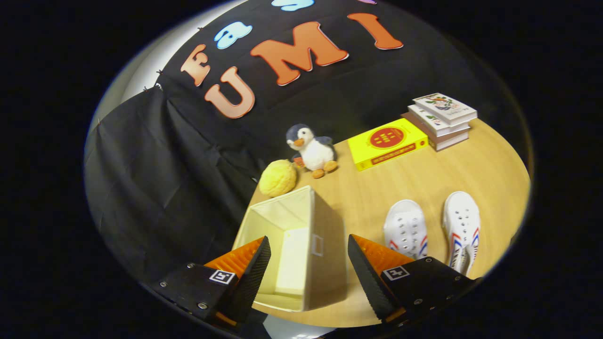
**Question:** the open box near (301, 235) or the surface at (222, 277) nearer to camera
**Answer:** the surface at (222, 277)

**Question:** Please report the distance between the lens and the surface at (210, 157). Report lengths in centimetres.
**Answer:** 93.8 centimetres

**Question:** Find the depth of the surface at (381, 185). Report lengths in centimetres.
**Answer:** 39.3 centimetres

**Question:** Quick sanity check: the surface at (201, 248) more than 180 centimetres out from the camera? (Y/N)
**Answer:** N

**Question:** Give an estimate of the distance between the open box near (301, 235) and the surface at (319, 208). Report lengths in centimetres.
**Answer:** 18.0 centimetres

